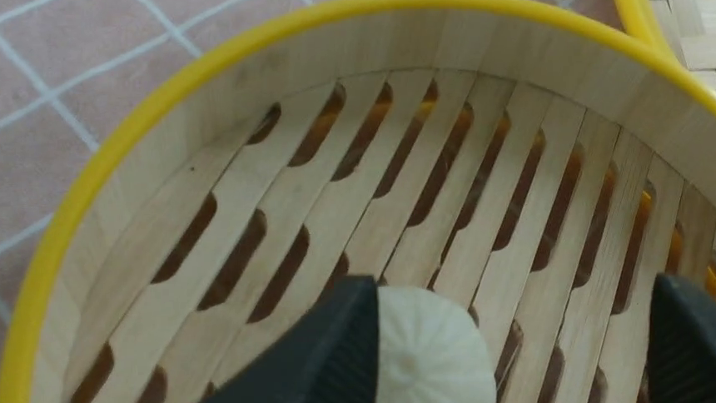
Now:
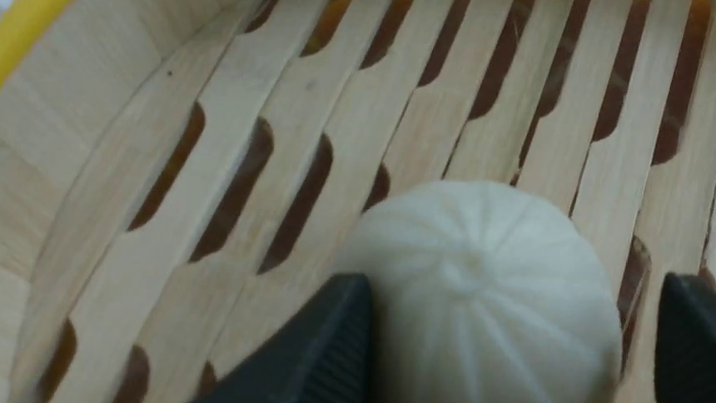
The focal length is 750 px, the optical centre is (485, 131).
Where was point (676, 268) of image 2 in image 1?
[539, 344]
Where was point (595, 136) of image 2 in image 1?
[494, 247]
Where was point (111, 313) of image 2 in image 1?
[140, 342]
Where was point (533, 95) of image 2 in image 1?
[454, 213]
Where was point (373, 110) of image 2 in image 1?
[340, 211]
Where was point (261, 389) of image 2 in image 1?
on the gripper
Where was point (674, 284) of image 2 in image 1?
on the gripper
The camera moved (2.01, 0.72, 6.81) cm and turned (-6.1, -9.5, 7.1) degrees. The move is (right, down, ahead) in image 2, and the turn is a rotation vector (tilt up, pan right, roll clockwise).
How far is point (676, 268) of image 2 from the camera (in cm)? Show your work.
In image 1: (539, 344)
Lens distortion: small
Without the rotation = (539, 344) rotated by (6.1, 9.5, -7.1) degrees = (685, 249)
Parallax in y = 249 - 268 = -19 px
Pixels from centre = 249 - 131 = 118 px
Depth = (focal length * move down - pixels from centre * move ahead) / parallax = (750 * 0.72 - 118 * 6.81) / (-19) = (540 - 803.58) / (-19) = -263.58 / (-19) = 13.9 cm
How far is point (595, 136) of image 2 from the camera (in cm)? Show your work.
In image 1: (494, 247)
Lens distortion: small
Without the rotation = (494, 247) rotated by (6.1, 9.5, -7.1) degrees = (628, 158)
Parallax in x = 628 - 595 = 33 px
Pixels from centre = 628 - 485 = 143 px
Depth = (focal length * move right - pixels from centre * move ahead) / parallax = (750 * 2.01 - 143 * 6.81) / 33 = (1507.5 - 973.83) / 33 = 533.67 / 33 = 16.2 cm
